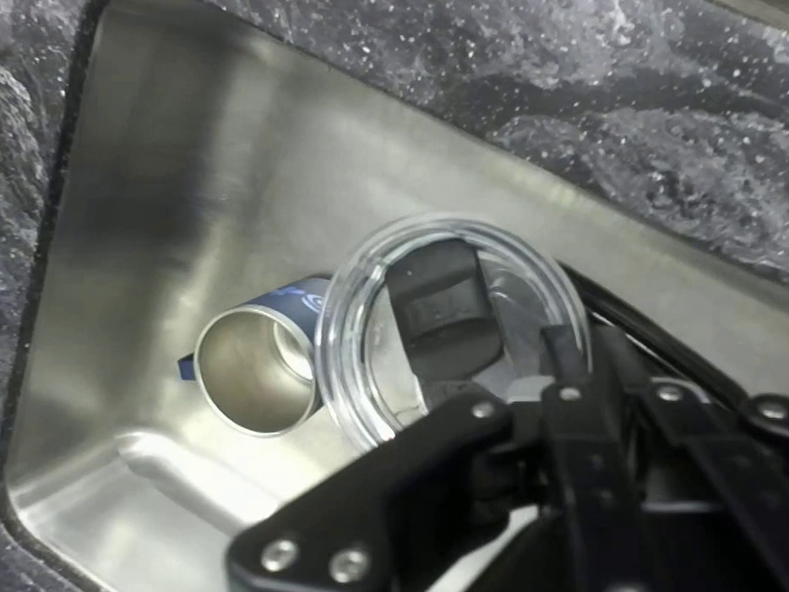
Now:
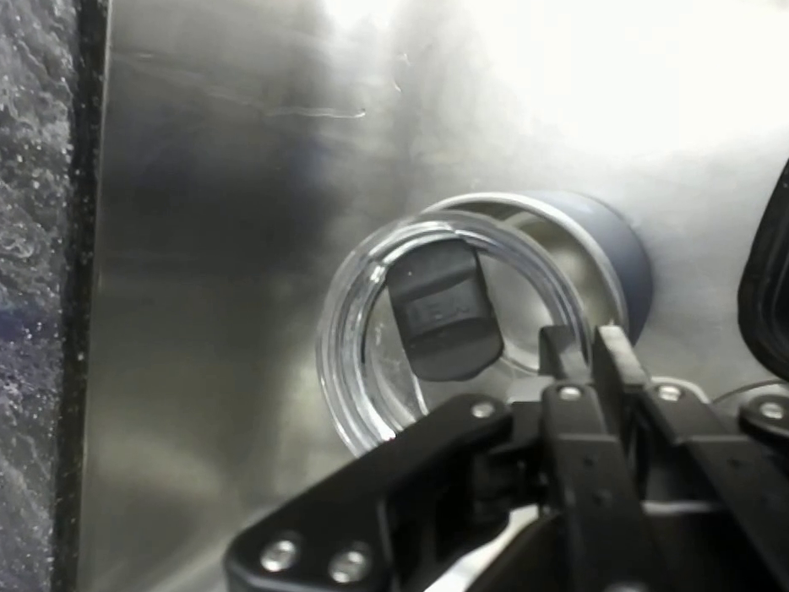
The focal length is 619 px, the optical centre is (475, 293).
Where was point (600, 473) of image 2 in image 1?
on the gripper
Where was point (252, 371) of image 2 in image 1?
[134, 339]
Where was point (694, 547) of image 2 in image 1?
on the gripper
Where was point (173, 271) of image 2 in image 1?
[87, 289]
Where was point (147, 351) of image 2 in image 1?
[65, 335]
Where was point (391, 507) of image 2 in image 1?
on the gripper
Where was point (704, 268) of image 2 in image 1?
hidden
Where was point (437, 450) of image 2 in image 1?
on the gripper
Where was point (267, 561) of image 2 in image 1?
on the gripper
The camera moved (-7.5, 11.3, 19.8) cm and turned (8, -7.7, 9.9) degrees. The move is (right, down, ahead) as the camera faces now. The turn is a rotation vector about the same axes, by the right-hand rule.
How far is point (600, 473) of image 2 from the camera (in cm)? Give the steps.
Same point in image 1: it moves with the camera, so can't triangulate
Depth ≈ 9.4 cm
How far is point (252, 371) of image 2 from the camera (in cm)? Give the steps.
Same point in image 1: (134, 339)
Lens distortion: small
With the camera's turn undone = (134, 339) rotated by (-8, 7.7, -9.9) degrees = (248, 471)
Parallax in y = 471 − 371 = 100 px
Pixels from centre = 471 − 293 = 178 px
Depth = (focal length × move down − pixels from centre × move ahead) / parallax = (619 × 11.3 − 178 × 19.8) / 100 = (6994.7 − 3524.4) / 100 = 3470.3 / 100 = 34.7 cm
